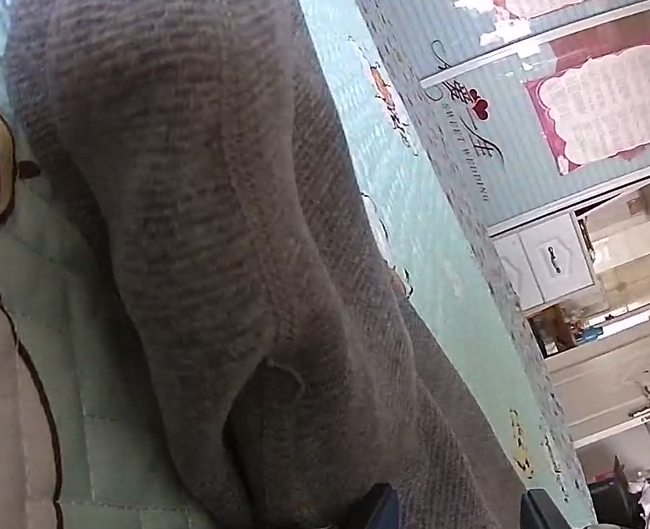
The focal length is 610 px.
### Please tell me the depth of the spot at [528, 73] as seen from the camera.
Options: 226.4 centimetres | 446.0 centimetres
226.4 centimetres

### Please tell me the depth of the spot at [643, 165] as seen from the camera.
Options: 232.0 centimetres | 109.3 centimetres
232.0 centimetres

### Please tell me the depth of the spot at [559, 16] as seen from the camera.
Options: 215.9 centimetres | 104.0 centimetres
215.9 centimetres

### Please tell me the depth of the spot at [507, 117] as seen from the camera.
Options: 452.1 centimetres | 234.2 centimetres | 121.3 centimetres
234.2 centimetres

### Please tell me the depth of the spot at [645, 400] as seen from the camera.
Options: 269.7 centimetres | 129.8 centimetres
269.7 centimetres

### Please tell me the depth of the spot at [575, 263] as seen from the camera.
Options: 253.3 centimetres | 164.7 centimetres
253.3 centimetres

